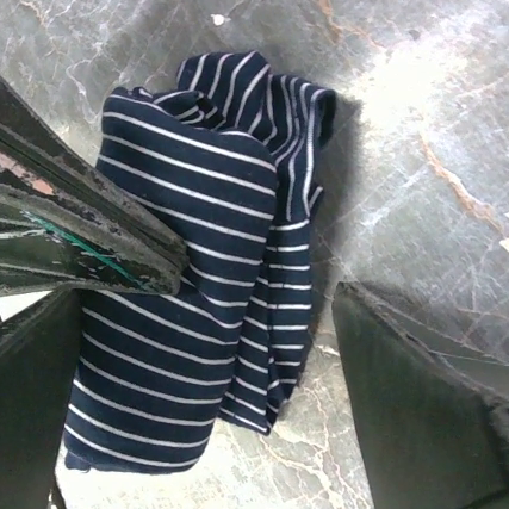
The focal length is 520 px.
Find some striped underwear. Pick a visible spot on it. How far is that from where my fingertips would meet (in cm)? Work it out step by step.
Where the fingertips would meet: pixel (208, 293), depth ≈ 15.0 cm
Striped underwear: pixel (200, 186), depth ≈ 13.3 cm
Ahead = object depth − fingertip depth = 13.3 − 15.0 = -1.7 cm
Right of the fingertips ≈ -0.2 cm
Down from the fingertips ≈ -2.9 cm
Distance = √(ahead² + right² + down²) = √((-1.7)² + (-0.2)² + (-2.9)²) = 3.4 cm
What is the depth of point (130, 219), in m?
0.125
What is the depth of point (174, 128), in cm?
13.4
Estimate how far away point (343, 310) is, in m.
0.140
